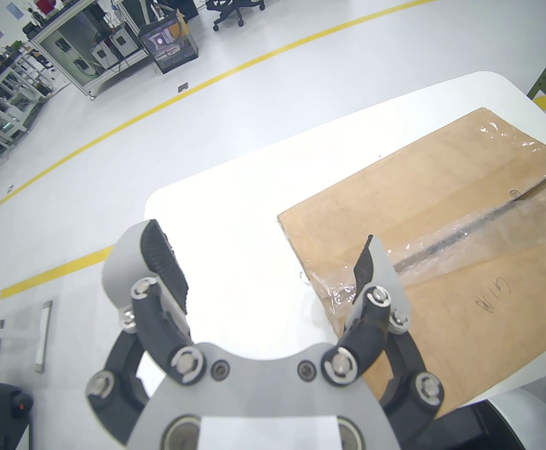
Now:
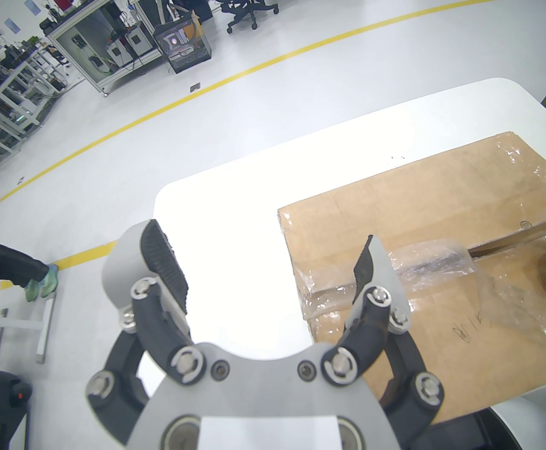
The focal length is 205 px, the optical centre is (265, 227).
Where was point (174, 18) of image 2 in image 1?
[159, 18]
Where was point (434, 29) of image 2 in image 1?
[420, 21]
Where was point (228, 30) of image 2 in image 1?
[215, 28]
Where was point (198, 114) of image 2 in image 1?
[187, 115]
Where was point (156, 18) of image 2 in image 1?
[141, 19]
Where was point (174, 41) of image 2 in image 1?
[159, 40]
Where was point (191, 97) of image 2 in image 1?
[179, 98]
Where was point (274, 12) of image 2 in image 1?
[260, 9]
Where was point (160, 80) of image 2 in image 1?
[147, 81]
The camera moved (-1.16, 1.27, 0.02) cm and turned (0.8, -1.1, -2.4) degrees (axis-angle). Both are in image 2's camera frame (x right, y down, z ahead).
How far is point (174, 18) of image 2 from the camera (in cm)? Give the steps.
Same point in image 1: (159, 18)
Lens distortion: too large to triangulate
Depth by eye ≈ 200.1 cm
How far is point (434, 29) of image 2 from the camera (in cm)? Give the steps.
Same point in image 1: (420, 21)
Lens distortion: too large to triangulate
Depth by eye ≈ 146.1 cm
